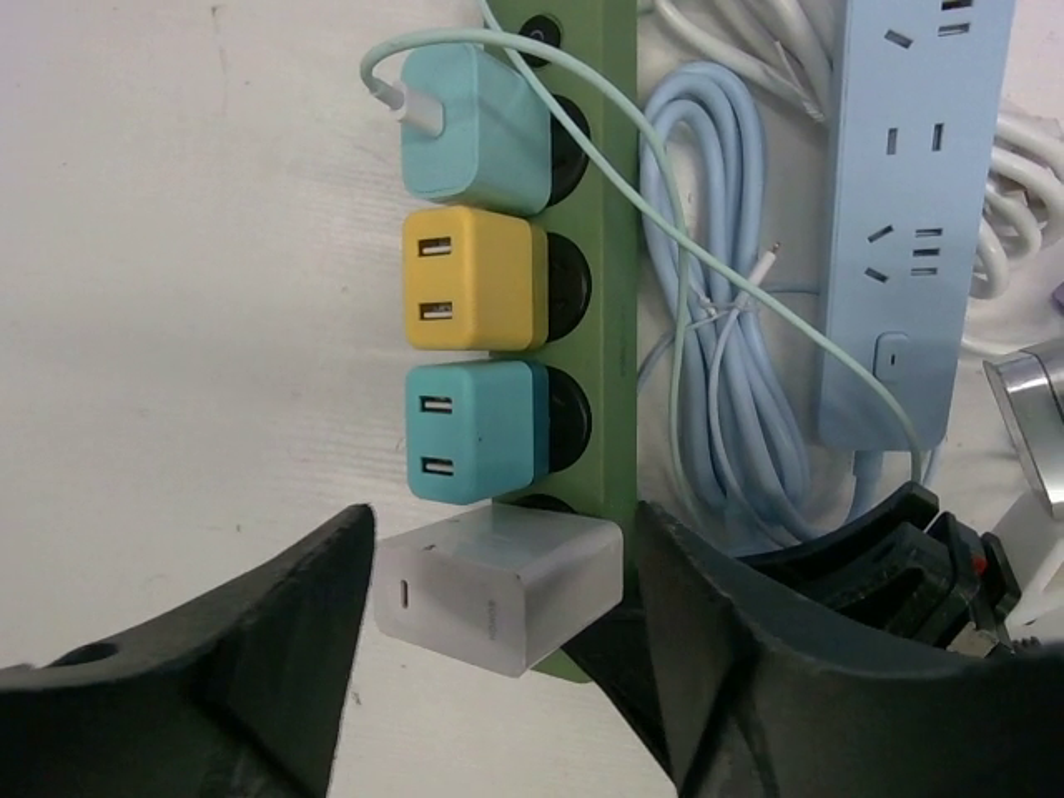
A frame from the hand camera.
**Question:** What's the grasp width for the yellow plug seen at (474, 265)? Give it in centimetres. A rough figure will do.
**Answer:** roughly 4 centimetres

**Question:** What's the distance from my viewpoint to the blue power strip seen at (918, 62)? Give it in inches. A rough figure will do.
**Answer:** roughly 7 inches

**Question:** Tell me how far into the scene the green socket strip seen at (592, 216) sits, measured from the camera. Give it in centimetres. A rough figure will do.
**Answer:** roughly 19 centimetres

